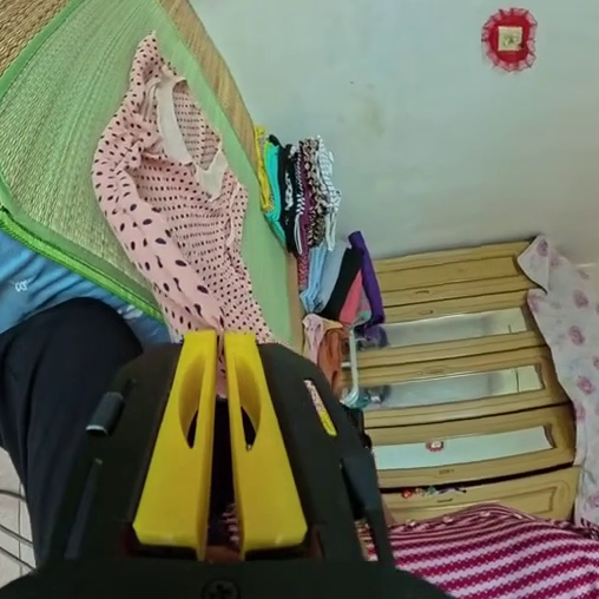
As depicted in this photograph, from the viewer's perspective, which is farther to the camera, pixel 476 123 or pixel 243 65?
pixel 476 123

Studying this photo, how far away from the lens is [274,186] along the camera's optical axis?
1.246 meters

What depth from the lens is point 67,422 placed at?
0.239m

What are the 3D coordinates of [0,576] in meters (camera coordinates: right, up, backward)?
(-0.719, -0.695, -0.391)

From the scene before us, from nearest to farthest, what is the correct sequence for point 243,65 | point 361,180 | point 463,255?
1. point 243,65
2. point 361,180
3. point 463,255

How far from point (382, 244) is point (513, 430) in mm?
1490

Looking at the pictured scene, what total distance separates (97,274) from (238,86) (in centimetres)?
116.3

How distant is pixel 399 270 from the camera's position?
7.670 ft

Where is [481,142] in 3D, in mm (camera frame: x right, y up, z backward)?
(935, 787, -1470)

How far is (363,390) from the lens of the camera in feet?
6.999

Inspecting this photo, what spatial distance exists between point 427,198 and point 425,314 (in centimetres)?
74.3

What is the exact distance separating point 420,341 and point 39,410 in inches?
87.53

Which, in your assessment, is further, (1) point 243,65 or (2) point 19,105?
(1) point 243,65

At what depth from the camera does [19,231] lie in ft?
0.739

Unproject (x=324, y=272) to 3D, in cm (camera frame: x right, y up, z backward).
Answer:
(14.0, 14.7, -182.6)

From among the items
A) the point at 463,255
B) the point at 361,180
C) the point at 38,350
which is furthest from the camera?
the point at 463,255

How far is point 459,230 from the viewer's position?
217.5cm

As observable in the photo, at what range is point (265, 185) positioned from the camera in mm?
1246

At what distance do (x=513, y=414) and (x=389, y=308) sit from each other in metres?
1.078

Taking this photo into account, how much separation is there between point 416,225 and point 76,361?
7.106ft

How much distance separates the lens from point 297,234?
132.2 centimetres

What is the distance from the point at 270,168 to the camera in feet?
4.178

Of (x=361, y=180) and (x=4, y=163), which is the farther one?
(x=361, y=180)
